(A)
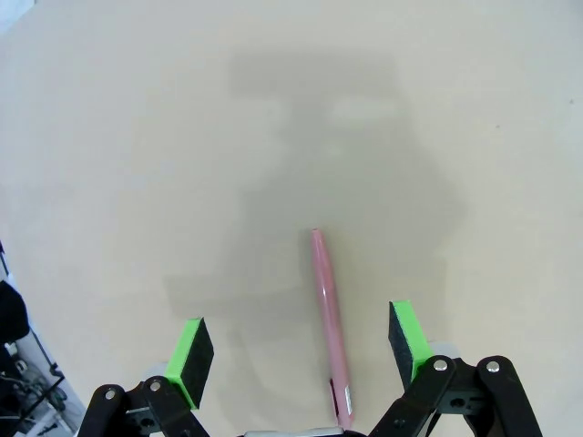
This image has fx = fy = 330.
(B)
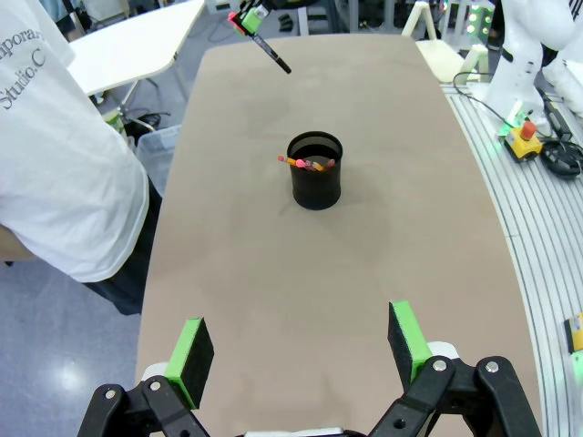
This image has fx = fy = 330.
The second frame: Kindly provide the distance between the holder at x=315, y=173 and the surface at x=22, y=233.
Roughly 534 mm.
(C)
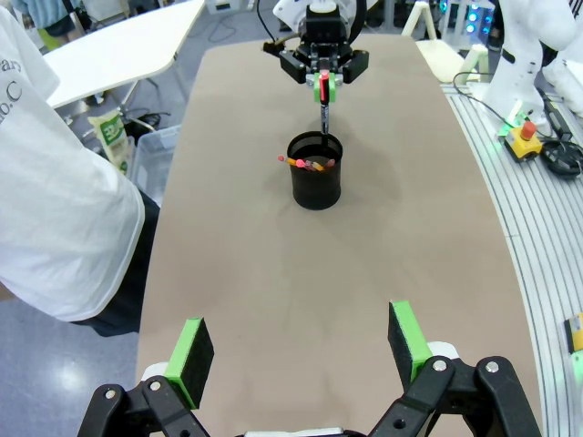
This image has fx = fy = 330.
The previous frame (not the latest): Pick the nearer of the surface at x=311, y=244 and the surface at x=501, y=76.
The surface at x=311, y=244 is in front.
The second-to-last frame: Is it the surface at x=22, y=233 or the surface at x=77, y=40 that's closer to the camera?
Should be the surface at x=22, y=233.
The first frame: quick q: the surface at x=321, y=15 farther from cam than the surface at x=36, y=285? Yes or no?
No
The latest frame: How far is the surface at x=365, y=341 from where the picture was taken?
Close to 428 mm.
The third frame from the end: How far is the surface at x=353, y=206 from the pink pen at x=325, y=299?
The distance is about 51 mm.
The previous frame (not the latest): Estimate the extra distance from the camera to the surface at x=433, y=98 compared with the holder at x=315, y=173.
Something like 206 mm.
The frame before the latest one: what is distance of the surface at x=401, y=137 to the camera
The surface at x=401, y=137 sits about 608 mm away.
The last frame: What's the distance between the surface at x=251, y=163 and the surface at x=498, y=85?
I'd say 707 mm.
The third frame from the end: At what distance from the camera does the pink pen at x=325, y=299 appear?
Maybe 168 mm.
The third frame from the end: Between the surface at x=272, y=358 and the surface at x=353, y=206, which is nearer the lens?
The surface at x=353, y=206 is closer.
